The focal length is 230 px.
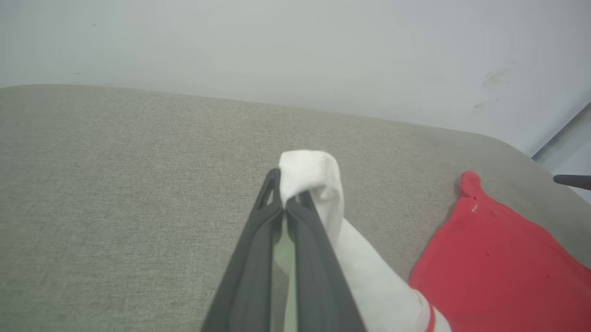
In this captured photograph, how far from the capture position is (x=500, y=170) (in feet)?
1.305

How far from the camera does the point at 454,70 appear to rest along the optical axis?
0.618m

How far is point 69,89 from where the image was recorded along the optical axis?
32.7 centimetres

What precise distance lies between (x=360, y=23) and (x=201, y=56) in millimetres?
372

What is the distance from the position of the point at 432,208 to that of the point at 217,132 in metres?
0.288

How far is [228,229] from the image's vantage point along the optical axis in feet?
0.631

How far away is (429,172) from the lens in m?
0.330

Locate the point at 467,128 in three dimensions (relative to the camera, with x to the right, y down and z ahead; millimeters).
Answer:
(605, -104, 764)

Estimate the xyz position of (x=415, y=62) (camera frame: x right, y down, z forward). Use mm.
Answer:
(324, -256, 587)

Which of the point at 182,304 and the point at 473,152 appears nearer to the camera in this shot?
the point at 182,304

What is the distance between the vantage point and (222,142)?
282 millimetres

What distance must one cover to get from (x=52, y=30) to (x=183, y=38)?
26.1cm

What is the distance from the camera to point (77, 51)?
46.0 centimetres

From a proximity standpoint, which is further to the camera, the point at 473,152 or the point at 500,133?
the point at 500,133

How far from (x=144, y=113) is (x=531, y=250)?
1.695 feet

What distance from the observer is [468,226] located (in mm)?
255

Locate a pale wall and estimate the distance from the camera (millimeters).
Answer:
(295, 46), 522 millimeters

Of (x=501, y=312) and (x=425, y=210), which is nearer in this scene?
(x=501, y=312)
